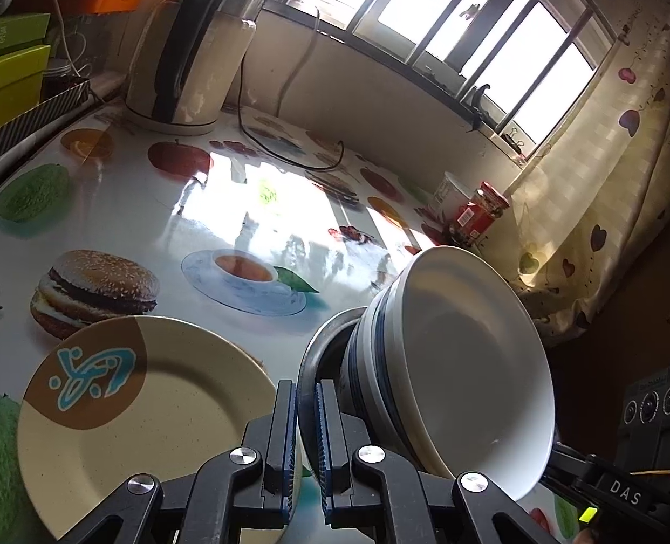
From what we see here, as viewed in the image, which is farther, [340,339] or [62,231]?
[62,231]

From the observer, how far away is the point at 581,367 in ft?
2.79

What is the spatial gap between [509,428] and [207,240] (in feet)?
0.88

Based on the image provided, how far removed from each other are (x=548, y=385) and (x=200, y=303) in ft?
0.77

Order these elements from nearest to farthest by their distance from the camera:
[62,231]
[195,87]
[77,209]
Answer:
[62,231], [77,209], [195,87]

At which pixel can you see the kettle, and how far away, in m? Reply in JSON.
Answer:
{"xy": [192, 63], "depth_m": 0.313}

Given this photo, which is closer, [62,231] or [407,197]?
[62,231]

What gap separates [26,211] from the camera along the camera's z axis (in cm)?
18.6

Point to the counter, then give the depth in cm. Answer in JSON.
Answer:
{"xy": [219, 213], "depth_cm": 31.1}

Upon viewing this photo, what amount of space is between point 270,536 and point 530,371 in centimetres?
15.7

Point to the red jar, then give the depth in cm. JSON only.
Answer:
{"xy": [480, 213], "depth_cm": 53.6}

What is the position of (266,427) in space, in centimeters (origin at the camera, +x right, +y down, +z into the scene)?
(-1.9, 4.4, 8.5)

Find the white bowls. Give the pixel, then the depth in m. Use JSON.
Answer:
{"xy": [473, 376], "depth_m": 0.151}

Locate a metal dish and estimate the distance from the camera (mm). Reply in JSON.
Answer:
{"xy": [314, 353], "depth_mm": 131}

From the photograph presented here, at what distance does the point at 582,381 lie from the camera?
2.762 feet

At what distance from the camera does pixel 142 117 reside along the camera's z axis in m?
0.34

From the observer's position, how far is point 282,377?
0.22 meters

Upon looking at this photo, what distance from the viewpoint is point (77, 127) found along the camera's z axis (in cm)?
28.7

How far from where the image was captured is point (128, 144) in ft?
1.02

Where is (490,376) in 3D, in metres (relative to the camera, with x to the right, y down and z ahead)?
(0.081, 0.051, 0.152)

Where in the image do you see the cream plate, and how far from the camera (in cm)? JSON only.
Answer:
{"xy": [143, 424], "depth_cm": 13.3}

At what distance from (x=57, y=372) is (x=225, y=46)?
0.39m

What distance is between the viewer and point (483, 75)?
25.77 inches
